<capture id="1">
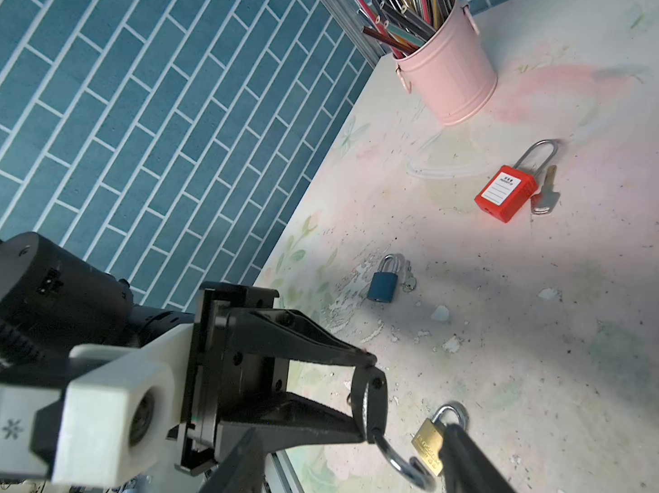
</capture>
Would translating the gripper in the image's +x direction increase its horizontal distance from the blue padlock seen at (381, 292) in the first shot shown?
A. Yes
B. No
B. No
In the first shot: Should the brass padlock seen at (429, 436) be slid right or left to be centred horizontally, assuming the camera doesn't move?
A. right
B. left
B. left
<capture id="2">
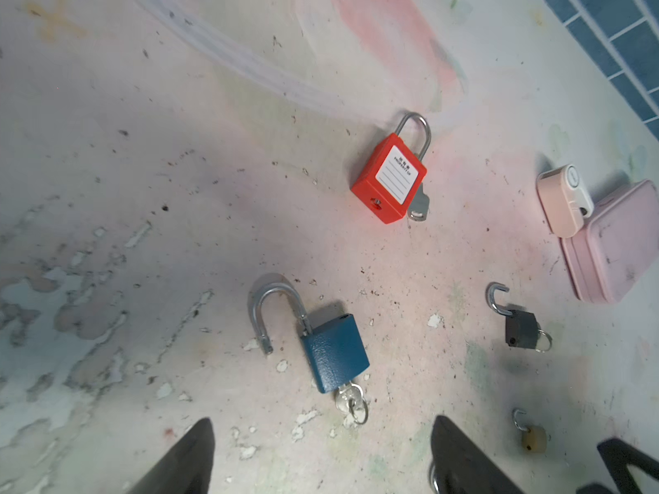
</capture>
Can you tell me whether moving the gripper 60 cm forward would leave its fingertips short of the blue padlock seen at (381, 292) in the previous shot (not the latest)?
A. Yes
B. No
B. No
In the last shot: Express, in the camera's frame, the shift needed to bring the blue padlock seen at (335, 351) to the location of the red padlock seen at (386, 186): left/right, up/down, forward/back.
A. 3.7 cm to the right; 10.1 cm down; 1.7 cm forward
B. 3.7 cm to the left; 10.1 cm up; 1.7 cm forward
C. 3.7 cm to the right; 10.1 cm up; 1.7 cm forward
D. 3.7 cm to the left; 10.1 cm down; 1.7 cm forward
C. 3.7 cm to the right; 10.1 cm up; 1.7 cm forward
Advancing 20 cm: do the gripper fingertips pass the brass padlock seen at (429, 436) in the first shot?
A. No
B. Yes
B. Yes
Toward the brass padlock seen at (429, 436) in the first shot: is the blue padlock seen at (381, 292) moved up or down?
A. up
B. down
B. down
